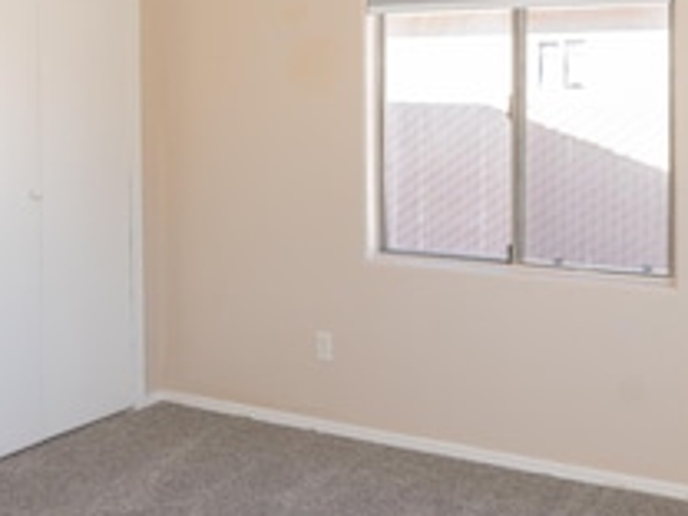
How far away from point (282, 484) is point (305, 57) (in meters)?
1.68

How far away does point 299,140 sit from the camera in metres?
4.24

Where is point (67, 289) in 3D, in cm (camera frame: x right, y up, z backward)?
(-110, -12, -430)

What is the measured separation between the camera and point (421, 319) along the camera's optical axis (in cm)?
402

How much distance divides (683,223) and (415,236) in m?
1.16

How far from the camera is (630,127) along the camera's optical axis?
140 inches

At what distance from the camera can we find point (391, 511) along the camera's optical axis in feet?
11.4

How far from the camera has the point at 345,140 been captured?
162 inches

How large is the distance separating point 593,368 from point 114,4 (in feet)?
8.10

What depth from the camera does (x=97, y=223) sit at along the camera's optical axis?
4409 mm

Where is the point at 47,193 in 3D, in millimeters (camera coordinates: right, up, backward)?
(-1151, 263, -4173)

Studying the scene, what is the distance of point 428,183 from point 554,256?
0.62m

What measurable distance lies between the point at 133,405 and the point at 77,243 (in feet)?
2.61

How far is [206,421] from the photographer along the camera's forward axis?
14.6 feet

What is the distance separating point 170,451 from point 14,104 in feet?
4.78

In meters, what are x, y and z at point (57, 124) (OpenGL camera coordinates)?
(-1.12, 0.54, -4.18)

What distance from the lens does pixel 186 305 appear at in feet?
15.3

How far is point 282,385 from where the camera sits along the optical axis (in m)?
4.42
